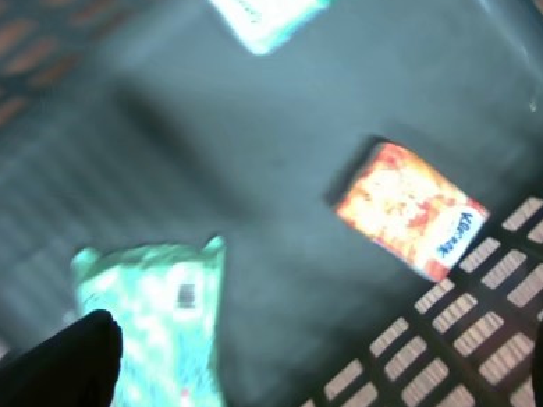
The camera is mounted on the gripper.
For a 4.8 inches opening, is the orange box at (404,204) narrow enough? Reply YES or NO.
YES
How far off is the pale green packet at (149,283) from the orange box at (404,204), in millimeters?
About 150 millimeters
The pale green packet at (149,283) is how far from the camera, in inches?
About 10.0 inches
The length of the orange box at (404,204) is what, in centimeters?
About 7.6 centimeters
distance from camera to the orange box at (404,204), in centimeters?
About 25.7 centimeters
